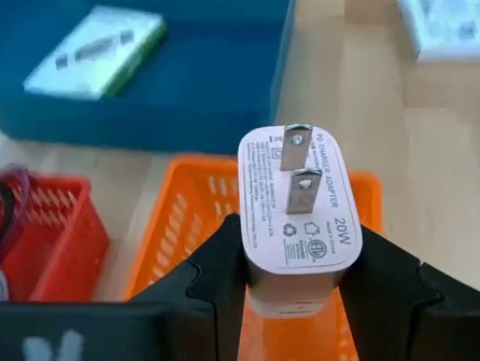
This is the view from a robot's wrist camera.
Of the white wall-plug adapter at pixel (301, 233) and the red basket at pixel (50, 265), the one in front from the camera's view is the white wall-plug adapter.
From the image, the width of the white wall-plug adapter at pixel (301, 233) is estimated at 0.03 meters.
In the real scene, the blue bin at pixel (198, 96) and the white wall-plug adapter at pixel (301, 233) are separated by 0.24 meters, point to point.
